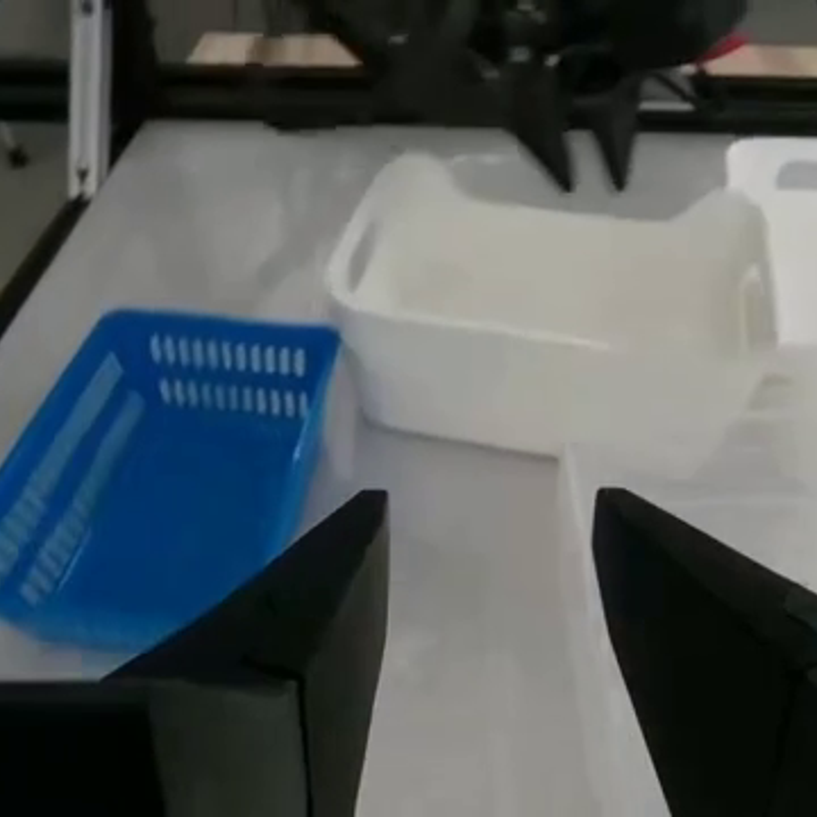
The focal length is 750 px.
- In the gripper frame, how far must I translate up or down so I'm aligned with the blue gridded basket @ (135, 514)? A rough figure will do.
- Down by 107 mm.
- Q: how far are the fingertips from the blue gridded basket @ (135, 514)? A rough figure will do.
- Approximately 273 mm.
